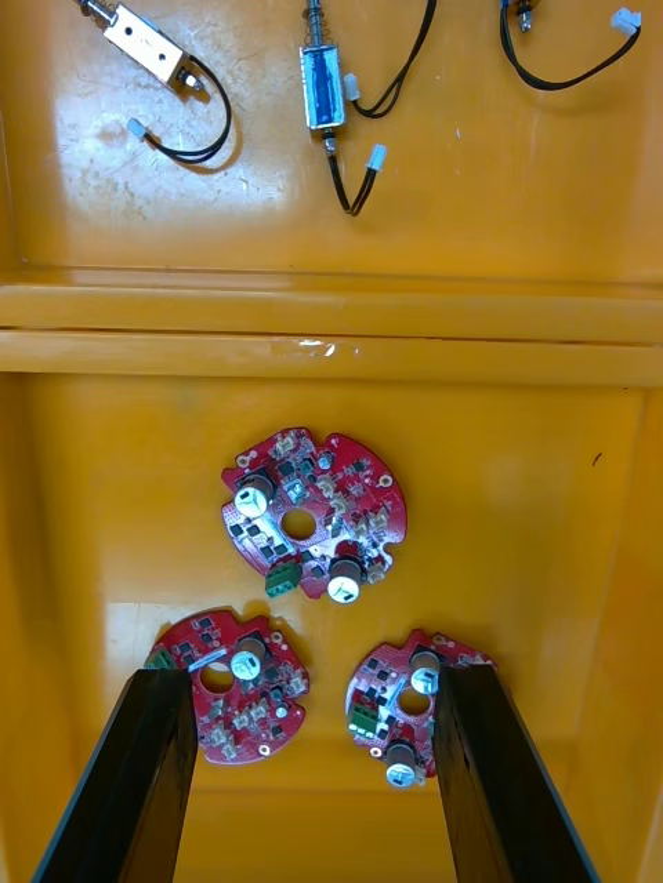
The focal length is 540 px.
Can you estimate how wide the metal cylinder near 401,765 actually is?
roughly 0.6 in
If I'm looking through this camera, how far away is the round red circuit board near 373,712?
roughly 12.0 in
